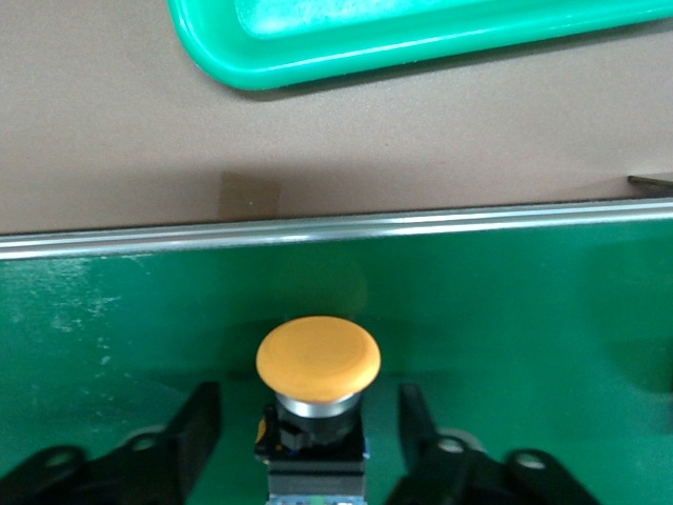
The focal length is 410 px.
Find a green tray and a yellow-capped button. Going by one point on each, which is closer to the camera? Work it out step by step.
Green tray: at (256, 44), depth ~ 17.2 cm
Yellow-capped button: at (319, 358), depth ~ 12.2 cm
Compare the depths: 12.2 < 17.2
Closer: yellow-capped button
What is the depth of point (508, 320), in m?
0.145
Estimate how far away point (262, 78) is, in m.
0.162
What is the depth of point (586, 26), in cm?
16.1
